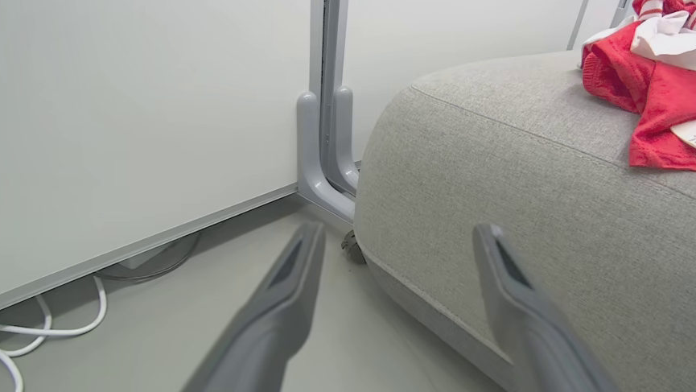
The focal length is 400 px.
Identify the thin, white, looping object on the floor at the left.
It is a white cable lying in loops on the floor.
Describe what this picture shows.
Two grey gripper fingers reach over a pale floor towards a grey upholstered seat with red and white fabric on top, beside white panels with grey supports and some cables on the floor.
From this vantage point, how far off is the grey metal post at (331, 49)? Spell it out.
Sixty-six centimetres.
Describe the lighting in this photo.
The scene is lit brightly and evenly, with soft shadows beneath the objects.
What is the distance between the grey metal post at (331, 49) and pixel (75, 262), measured point to point? Spell it out.
Forty-six centimetres.
Pixel (231, 130) from pixel (574, 17), distance? Spell it out.
One hundred twenty-seven centimetres.
